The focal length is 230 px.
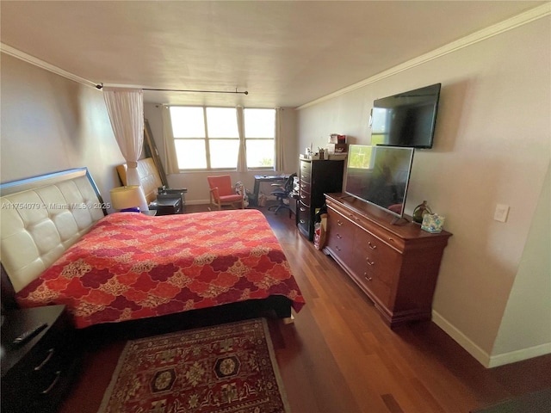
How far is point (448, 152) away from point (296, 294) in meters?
1.76

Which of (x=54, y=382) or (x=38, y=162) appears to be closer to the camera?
(x=54, y=382)

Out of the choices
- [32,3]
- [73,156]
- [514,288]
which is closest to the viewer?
[32,3]

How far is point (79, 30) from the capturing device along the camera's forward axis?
1604 millimetres

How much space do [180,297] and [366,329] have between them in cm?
161

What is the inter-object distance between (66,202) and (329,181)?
318 centimetres

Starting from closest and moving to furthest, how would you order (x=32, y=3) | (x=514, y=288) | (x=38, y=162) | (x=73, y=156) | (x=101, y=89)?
(x=32, y=3), (x=514, y=288), (x=38, y=162), (x=73, y=156), (x=101, y=89)

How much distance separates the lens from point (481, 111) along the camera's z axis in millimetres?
1649

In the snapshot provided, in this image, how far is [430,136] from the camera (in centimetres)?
195

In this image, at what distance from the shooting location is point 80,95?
278 centimetres

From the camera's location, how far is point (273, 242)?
85.6 inches

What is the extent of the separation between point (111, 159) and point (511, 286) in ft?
15.1

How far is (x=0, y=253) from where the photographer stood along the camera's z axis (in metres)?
1.46

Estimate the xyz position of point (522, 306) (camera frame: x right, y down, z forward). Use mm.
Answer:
(1735, 706, 1606)

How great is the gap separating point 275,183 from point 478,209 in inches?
172

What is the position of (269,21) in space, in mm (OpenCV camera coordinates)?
(-42, -1191, 1473)

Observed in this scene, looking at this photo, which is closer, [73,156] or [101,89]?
[73,156]

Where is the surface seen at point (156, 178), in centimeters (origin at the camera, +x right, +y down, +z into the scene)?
(-252, -59, 482)

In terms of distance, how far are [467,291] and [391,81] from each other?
2.18 m

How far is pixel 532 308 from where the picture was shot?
1.64 meters

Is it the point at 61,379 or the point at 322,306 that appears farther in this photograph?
the point at 322,306

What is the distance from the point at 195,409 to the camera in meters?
1.40

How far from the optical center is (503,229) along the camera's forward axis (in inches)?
61.6
